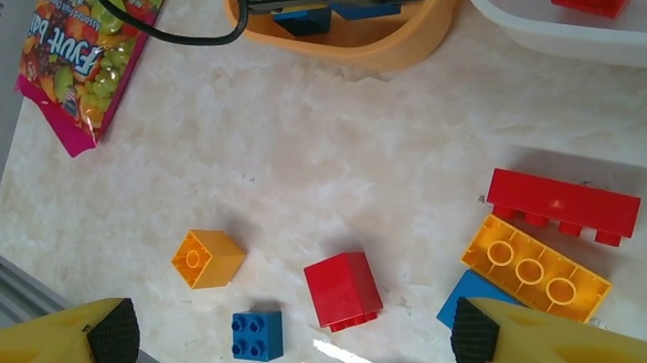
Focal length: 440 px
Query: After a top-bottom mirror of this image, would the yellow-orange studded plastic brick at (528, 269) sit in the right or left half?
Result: right
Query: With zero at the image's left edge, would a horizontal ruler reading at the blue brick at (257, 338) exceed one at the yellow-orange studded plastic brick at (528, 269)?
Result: no
